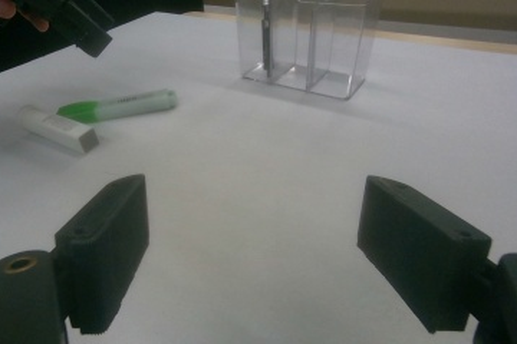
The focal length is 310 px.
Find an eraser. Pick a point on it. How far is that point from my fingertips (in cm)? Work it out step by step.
Where the fingertips would meet: pixel (249, 190), depth ~ 11.2 cm
Eraser: pixel (65, 132), depth ~ 27.1 cm
Ahead = object depth - fingertip depth = 27.1 - 11.2 = 15.9 cm
Right of the fingertips ~ -14.8 cm
Down from the fingertips ~ -4.1 cm
Total distance = sqrt(ahead**2 + right**2 + down**2) = sqrt(15.9**2 + (-14.8)**2 + (-4.1)**2) = 22.1 cm
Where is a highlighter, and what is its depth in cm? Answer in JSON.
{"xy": [158, 101], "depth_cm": 31.6}
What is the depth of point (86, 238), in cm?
6.6
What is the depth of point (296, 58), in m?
0.307
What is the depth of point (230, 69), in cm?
38.6
